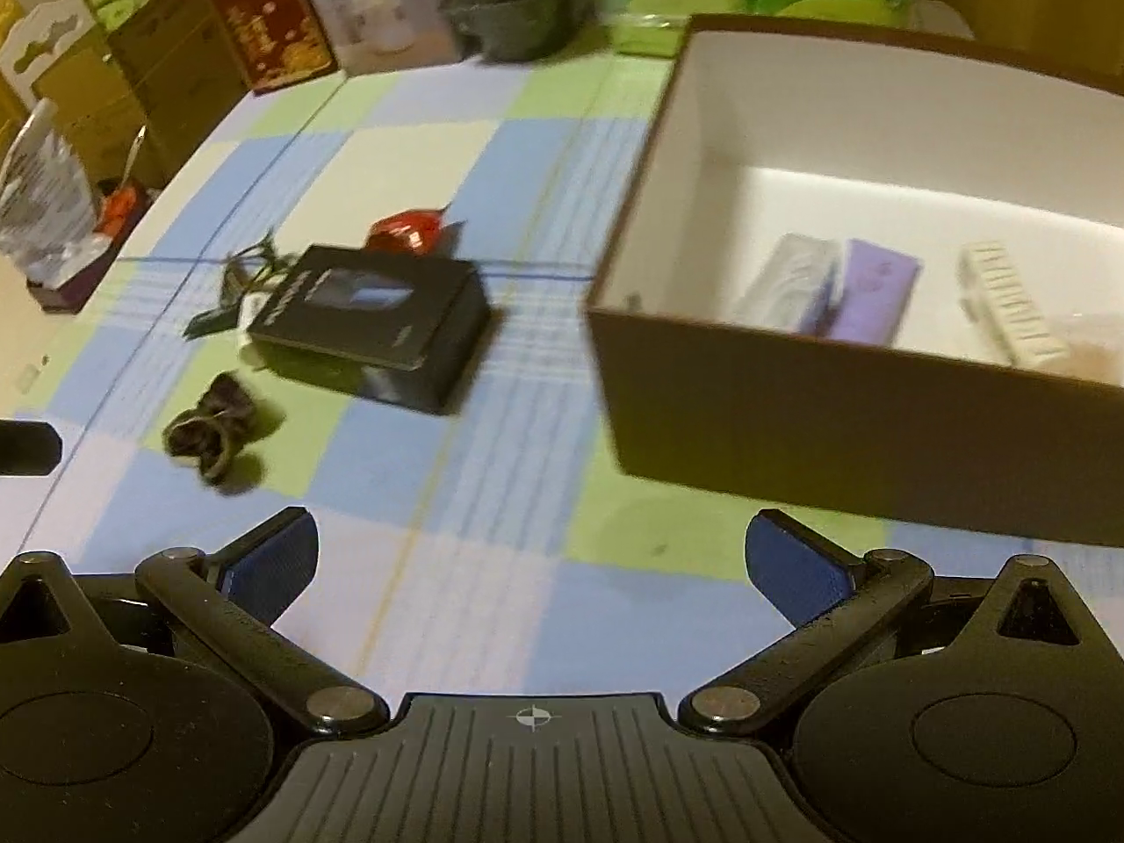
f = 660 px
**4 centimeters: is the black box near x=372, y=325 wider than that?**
Yep.

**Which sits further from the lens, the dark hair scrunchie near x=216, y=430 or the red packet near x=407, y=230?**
The red packet.

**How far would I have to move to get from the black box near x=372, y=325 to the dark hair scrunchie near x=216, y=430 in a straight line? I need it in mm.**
104 millimeters.

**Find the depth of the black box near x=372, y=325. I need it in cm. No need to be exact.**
35 centimeters.

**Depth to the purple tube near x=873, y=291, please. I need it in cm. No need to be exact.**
31 centimeters.

